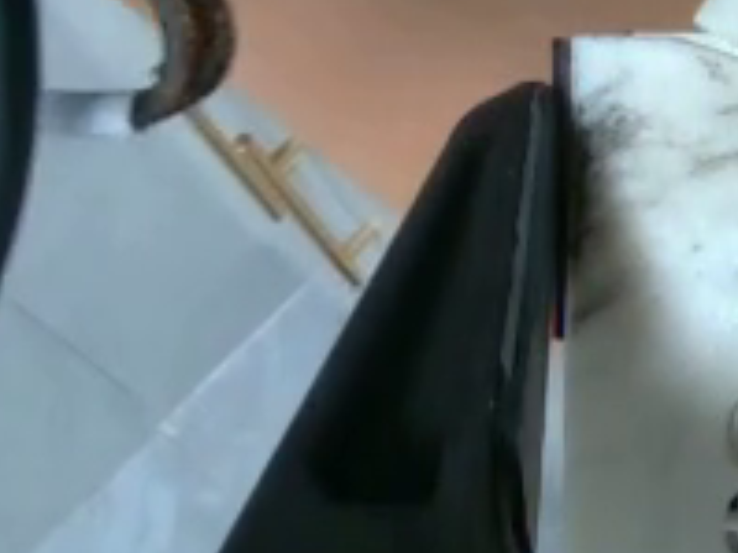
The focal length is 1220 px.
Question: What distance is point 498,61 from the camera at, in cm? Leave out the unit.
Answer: 54.4

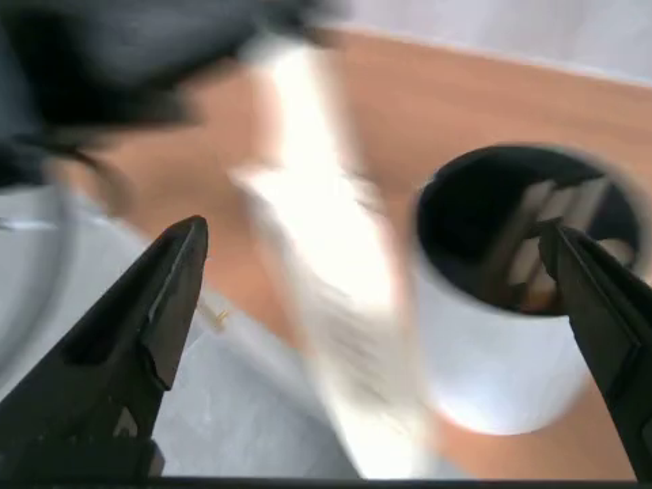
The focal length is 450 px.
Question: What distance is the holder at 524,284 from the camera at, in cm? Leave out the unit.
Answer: 25.4

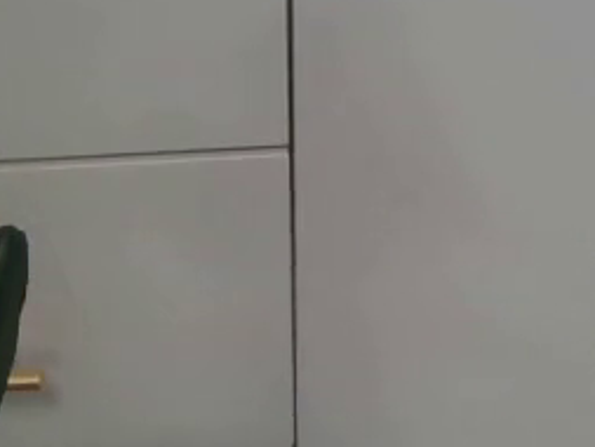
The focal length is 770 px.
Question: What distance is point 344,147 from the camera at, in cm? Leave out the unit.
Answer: 34.4

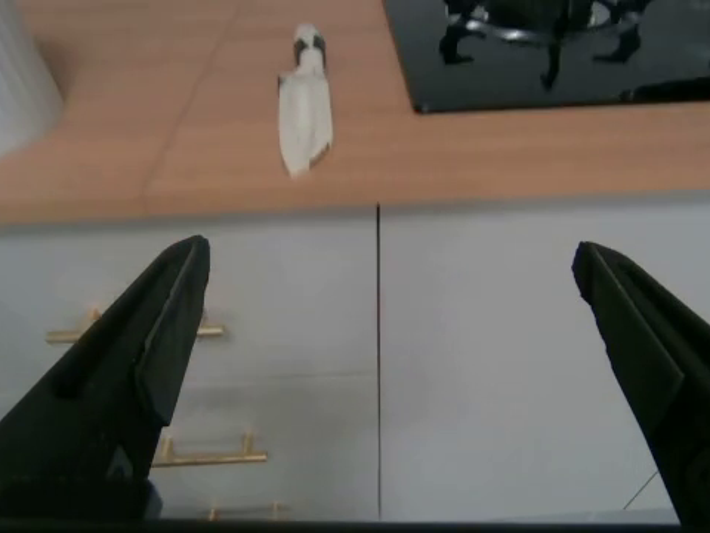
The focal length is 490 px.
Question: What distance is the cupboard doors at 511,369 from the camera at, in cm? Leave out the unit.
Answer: 53.9

